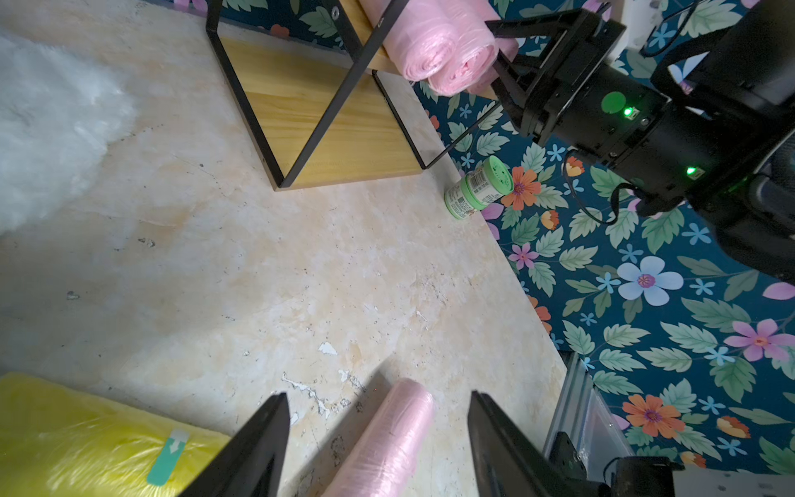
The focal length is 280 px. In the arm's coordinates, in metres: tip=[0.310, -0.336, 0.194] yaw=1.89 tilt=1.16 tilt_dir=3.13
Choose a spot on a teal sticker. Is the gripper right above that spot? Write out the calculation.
Teal sticker: at (171, 456)
Going straight down, the gripper lands at: (248, 430)
Gap right in the image: about -0.048 m
Gap up in the image: about -0.015 m
Image right, in the arm's axes = (cos(yaw), sin(yaw)) = (cos(1.89), sin(1.89)) = (-0.314, 0.949)
Image up, in the arm's axes = (-sin(yaw), cos(yaw)) = (-0.949, -0.314)
Move = gap right * image right + gap up * image up = -0.048 * (-0.314, 0.949) + (-0.015) * (-0.949, -0.314) = (0.029, -0.041) m
Goal = tip + move = (0.310, -0.336) + (0.029, -0.041) = (0.339, -0.377) m
Distance to move = sqrt(0.029^2 + (-0.041)^2) = 0.050 m
Lined up (within 0.02 m)? 0.050 >= 0.02, so no
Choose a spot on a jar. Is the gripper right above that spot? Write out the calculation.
Jar: at (478, 189)
Going straight down, the gripper lands at: (248, 430)
Gap right in the image: about 0.277 m
Gap up in the image: about 0.339 m
Image right, in the arm's axes = (cos(yaw), sin(yaw)) = (cos(1.89), sin(1.89)) = (-0.314, 0.949)
Image up, in the arm's axes = (-sin(yaw), cos(yaw)) = (-0.949, -0.314)
Move = gap right * image right + gap up * image up = 0.277 * (-0.314, 0.949) + 0.339 * (-0.949, -0.314) = (-0.409, 0.156) m
Goal = tip + move = (0.310, -0.336) + (-0.409, 0.156) = (-0.099, -0.180) m
Distance to move = sqrt((-0.409)^2 + 0.156^2) = 0.438 m
Lined up (within 0.02 m)? 0.438 >= 0.02, so no
